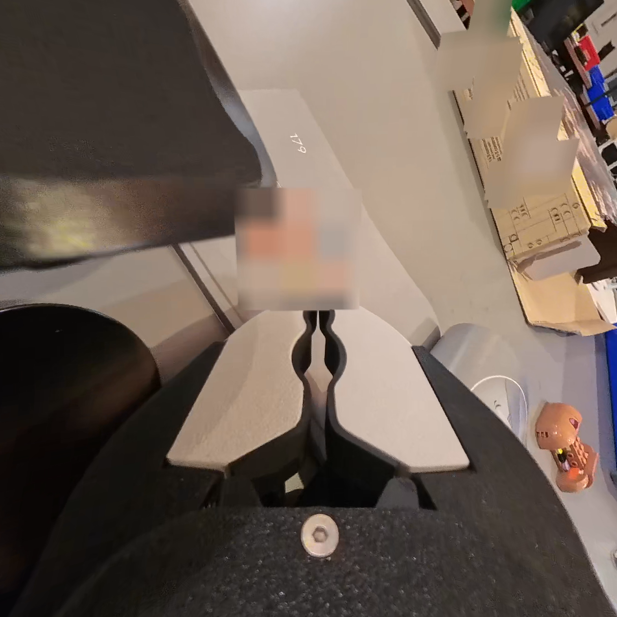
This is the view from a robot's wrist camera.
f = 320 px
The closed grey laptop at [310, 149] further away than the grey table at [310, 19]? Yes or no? No.
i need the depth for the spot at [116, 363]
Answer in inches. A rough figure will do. Approximately 4 in.
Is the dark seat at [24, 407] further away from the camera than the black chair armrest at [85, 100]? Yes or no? Yes.
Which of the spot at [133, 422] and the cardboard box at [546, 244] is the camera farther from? The cardboard box at [546, 244].
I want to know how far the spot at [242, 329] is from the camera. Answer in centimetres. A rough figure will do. Approximately 10 cm.
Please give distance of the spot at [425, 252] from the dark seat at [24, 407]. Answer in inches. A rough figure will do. Approximately 10 in.
